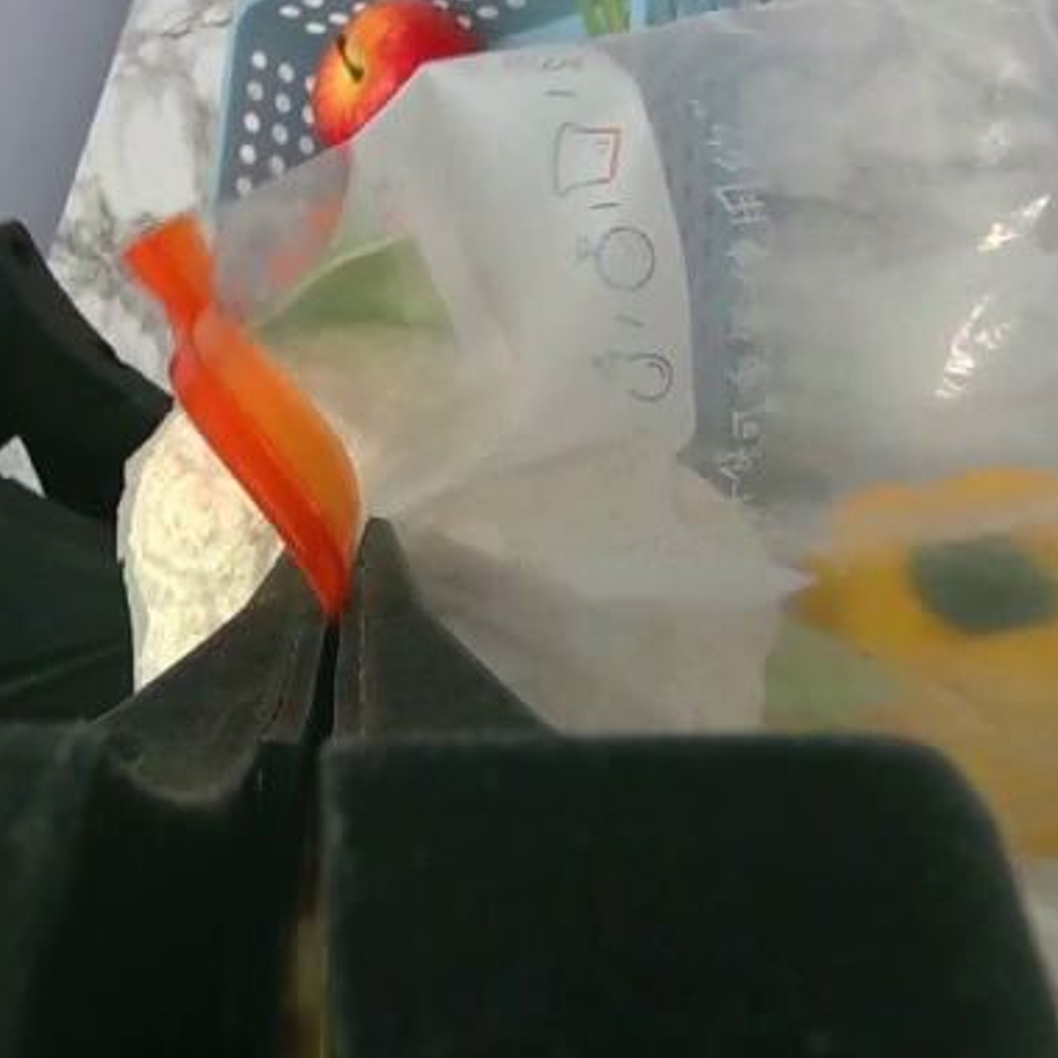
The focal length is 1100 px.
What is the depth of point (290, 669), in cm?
9.2
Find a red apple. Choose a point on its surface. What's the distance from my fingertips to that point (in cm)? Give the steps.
Where the fingertips would meet: at (349, 540), depth ≈ 14.9 cm
Red apple: at (396, 34), depth ≈ 42.7 cm
Forward = object depth − fingertip depth = 42.7 − 14.9 = 27.8 cm
Right of the fingertips ≈ 0.7 cm
Down from the fingertips ≈ -16.1 cm
Total distance = √(forward² + right² + down²) = √(27.8² + 0.7² + (-16.1)²) = 32.1 cm
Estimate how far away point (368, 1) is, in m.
0.465
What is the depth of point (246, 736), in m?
0.077
